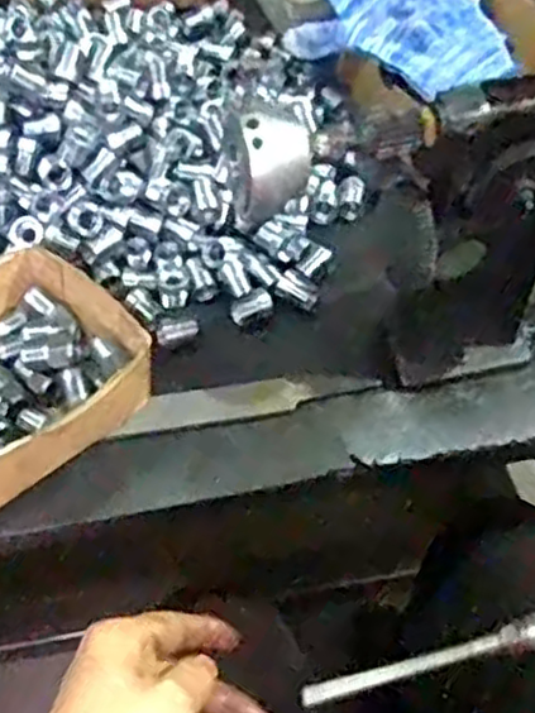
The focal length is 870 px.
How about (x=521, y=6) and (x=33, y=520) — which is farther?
(x=521, y=6)

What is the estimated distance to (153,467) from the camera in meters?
0.507

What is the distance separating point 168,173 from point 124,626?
1.048 ft

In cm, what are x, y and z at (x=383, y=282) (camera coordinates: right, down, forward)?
(7.4, -4.6, 59.3)

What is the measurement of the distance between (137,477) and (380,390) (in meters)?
0.160

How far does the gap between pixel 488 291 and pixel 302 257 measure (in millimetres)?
118

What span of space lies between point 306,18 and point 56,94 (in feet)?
0.723

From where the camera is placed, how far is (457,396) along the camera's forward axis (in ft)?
1.824

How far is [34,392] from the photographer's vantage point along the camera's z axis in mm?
503

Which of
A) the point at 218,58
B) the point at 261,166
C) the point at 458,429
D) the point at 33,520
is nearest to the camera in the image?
the point at 261,166

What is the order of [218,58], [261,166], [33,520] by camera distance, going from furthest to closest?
[218,58] → [33,520] → [261,166]

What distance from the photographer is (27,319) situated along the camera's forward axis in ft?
1.742

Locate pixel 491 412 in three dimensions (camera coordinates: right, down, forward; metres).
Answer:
(0.134, 0.036, 0.554)

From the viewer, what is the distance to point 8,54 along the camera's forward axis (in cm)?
61.1

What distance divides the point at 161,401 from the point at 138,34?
314 mm

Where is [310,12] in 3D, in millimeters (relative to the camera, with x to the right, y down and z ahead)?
(28, -252, 693)

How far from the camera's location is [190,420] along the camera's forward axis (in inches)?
20.34

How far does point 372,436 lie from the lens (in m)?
0.530

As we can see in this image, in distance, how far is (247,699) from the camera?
0.386 metres

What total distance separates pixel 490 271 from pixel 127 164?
0.781ft

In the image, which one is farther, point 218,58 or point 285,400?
point 218,58

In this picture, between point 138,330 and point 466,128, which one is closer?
point 466,128
